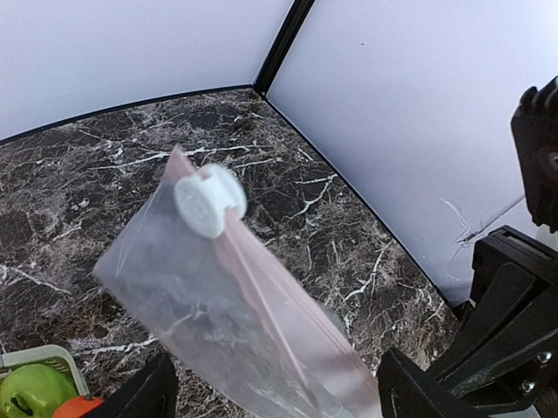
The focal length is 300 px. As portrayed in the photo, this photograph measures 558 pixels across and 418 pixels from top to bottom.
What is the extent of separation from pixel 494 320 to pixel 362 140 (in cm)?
56.8

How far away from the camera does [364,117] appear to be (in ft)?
1.93

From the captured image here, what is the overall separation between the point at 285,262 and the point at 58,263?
0.998 feet

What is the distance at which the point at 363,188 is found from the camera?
650 mm

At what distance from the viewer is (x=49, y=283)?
0.885 feet

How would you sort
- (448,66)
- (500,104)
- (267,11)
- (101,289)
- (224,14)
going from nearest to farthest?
(101,289), (500,104), (448,66), (224,14), (267,11)

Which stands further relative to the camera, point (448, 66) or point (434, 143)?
point (434, 143)

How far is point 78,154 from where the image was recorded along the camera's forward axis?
1.252 ft

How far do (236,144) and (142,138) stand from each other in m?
0.17

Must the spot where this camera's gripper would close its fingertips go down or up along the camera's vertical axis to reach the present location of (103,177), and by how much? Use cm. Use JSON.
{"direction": "up", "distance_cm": 10.1}

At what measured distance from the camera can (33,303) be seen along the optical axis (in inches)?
9.78

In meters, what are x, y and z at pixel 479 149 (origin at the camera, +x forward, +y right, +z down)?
(0.443, 0.375, -0.110)

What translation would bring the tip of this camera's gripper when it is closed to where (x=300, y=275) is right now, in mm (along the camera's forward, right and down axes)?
(329, 39, 40)

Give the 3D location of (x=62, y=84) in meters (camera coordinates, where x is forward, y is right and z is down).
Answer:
(0.370, -0.337, -0.203)

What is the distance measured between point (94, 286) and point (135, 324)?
6.5 centimetres

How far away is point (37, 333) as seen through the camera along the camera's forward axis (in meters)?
0.23

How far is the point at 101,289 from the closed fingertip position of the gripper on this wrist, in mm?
286

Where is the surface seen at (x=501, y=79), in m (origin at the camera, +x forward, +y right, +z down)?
(0.368, 0.390, -0.221)

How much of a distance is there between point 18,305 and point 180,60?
1.612ft

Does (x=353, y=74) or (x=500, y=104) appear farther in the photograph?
(x=353, y=74)

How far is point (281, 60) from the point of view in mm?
675

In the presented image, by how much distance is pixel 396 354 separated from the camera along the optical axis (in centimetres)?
8.3

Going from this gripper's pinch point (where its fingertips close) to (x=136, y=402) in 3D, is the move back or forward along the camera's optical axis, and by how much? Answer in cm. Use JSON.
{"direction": "back", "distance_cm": 3.0}

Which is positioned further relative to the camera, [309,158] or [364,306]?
[309,158]

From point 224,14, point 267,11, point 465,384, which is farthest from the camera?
point 267,11

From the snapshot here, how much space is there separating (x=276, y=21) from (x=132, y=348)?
67.3 cm

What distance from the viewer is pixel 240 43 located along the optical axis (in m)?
0.58
